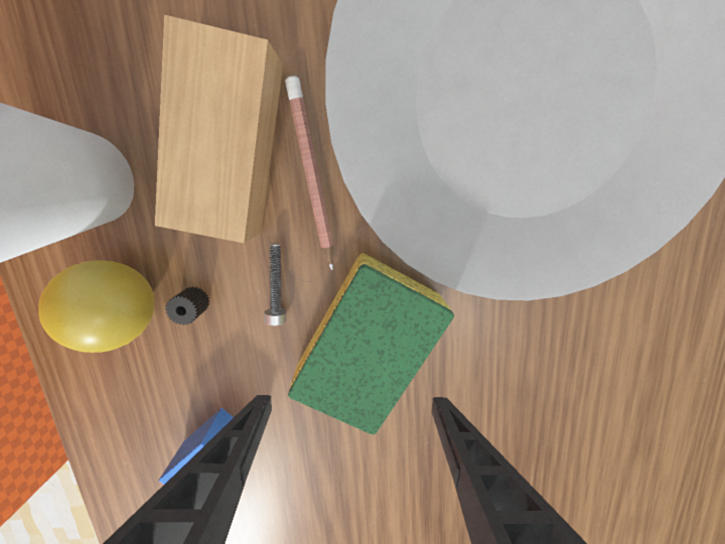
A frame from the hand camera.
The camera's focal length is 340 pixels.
**Question:** Which is closer: the block at (215, 130), the plate at (527, 133)?
[a] the block
[b] the plate
**Answer:** [a] the block

**Question:** From the cup at (55, 181), how far is the plate at (527, 133)?
[a] 2.7 cm
[b] 5.7 cm
[c] 12.0 cm
[d] 25.3 cm
**Answer:** [d] 25.3 cm

**Question:** In this picture, how far from the camera is the ball at (96, 306)?
[a] 5.9 cm
[b] 10.5 cm
[c] 18.7 cm
**Answer:** [c] 18.7 cm

**Question:** Can you see whether the pencil at (310, 165) or the spot at (606, 463) is farther from the camera?
[a] the pencil at (310, 165)
[b] the spot at (606, 463)
**Answer:** [b] the spot at (606, 463)

**Question:** How far does the spot at (501, 268) sit from the gear at (190, 301)?
[a] 38.6 cm
[b] 20.7 cm
**Answer:** [b] 20.7 cm

**Question:** Work out how far the cup at (55, 181) is from the camera's viewpoint.
[a] 21.8 cm
[b] 15.2 cm
**Answer:** [b] 15.2 cm

